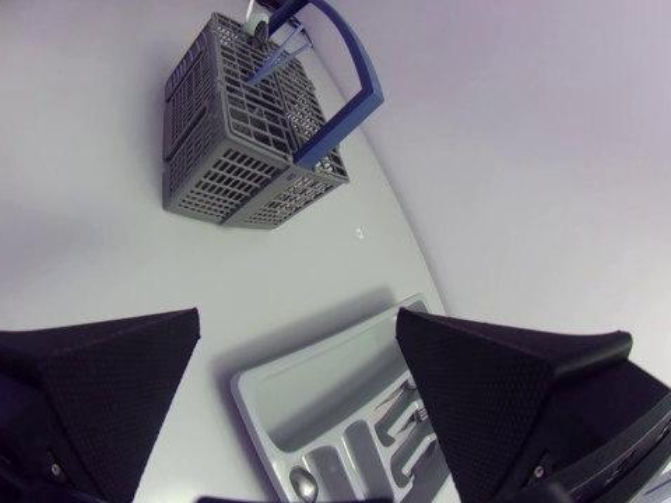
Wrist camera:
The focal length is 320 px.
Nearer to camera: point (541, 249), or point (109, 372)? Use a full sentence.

Of point (541, 249) and point (109, 372), the camera is closer to point (109, 372).

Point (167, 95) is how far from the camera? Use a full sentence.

Relative to the camera, point (167, 95) sits at a depth of 313 millimeters.

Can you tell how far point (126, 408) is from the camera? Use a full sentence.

Point (126, 408) is at a depth of 61 millimeters.

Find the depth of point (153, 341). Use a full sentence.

Point (153, 341) appears at a camera distance of 73 millimeters.

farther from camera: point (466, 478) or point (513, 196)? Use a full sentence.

Of point (466, 478) and point (513, 196), the one farther from the camera is point (513, 196).

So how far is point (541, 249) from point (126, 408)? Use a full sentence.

Measured point to point, point (541, 249) and point (126, 408) are 757 millimeters apart.

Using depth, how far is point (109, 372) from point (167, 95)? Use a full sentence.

The vector from point (109, 372) to point (167, 95) has a length of 369 millimeters.

